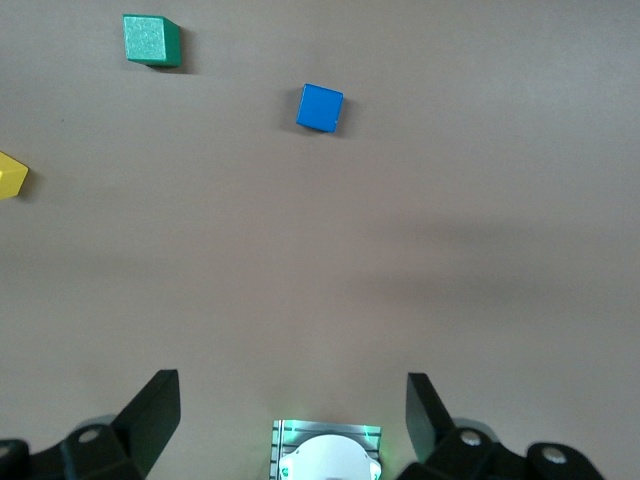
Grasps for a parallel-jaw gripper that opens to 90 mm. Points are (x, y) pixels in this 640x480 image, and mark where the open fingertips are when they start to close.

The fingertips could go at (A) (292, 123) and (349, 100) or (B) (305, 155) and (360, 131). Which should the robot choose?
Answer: A

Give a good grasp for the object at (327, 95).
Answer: [[293, 102], [346, 116]]

